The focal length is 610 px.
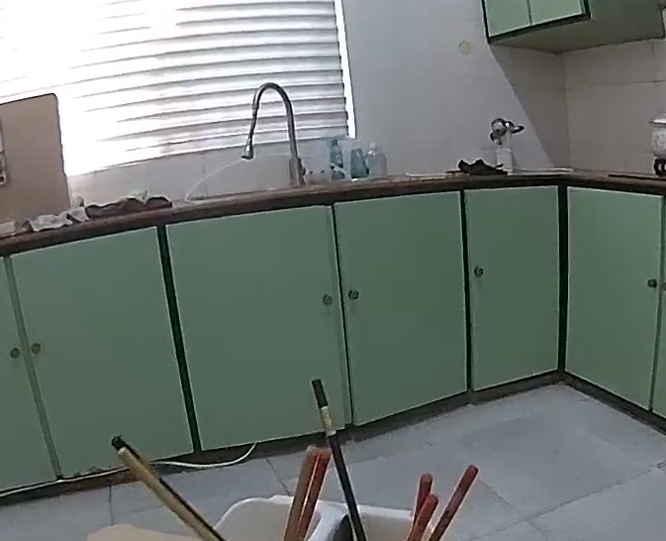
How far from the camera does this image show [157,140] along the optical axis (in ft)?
6.942

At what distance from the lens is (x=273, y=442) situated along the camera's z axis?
6.073ft

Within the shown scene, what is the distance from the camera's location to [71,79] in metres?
1.975

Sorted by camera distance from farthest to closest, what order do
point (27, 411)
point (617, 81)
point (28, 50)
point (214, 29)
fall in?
point (617, 81), point (214, 29), point (28, 50), point (27, 411)

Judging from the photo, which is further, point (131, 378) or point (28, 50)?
point (28, 50)

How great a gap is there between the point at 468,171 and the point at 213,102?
3.111 feet

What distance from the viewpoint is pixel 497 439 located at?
5.888 feet

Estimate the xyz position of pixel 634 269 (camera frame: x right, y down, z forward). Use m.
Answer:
(0.963, -0.037, 1.783)

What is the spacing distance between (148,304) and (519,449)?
45.90 inches

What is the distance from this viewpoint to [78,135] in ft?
6.597

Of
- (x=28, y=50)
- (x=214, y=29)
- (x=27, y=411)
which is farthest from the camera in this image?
(x=214, y=29)

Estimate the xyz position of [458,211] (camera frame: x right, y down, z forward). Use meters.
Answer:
(0.404, -0.197, 1.937)

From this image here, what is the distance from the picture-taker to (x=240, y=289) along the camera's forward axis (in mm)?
1708

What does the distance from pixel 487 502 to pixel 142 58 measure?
6.082ft

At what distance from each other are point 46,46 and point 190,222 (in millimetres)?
986

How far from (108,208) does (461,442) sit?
50.61 inches

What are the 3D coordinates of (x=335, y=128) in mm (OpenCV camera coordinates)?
(15, -560, 2350)

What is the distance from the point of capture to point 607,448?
166.2cm

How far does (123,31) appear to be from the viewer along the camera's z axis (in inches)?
79.49

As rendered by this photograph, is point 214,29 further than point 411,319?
Yes

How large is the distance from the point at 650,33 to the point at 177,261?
199.6 cm

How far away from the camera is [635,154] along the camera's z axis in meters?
2.361

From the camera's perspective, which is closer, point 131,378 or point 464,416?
point 131,378
